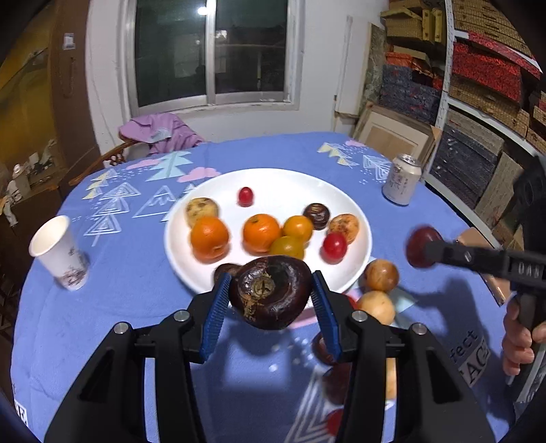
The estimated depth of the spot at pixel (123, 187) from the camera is 37 cm.
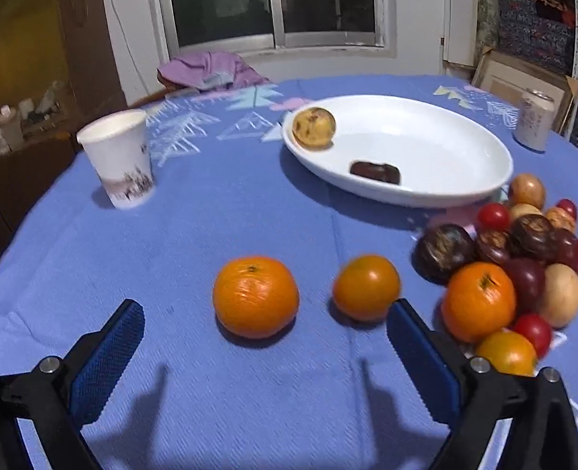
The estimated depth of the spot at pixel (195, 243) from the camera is 22 cm.
